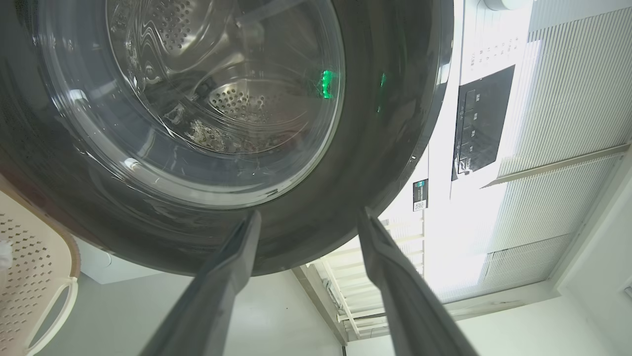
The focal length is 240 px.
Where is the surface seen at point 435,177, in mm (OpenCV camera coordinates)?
(180, 8, 362)

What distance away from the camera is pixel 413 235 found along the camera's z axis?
5.561 feet

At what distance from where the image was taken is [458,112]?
1.014 feet

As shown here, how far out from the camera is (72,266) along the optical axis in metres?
0.340

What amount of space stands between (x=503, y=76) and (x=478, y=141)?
0.091 m

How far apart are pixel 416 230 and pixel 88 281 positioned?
1.715m

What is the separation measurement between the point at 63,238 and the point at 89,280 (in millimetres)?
196

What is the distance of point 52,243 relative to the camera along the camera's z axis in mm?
345

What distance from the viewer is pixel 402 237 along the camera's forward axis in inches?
66.64

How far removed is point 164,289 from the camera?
66.4 centimetres

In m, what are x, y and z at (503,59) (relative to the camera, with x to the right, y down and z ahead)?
(0.224, -0.135, 0.280)

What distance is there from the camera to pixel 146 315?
0.586 meters

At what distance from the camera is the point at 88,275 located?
0.468m

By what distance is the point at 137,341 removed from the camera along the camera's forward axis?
54.1 centimetres

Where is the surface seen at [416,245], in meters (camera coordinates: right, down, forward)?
(0.723, 0.530, 1.725)
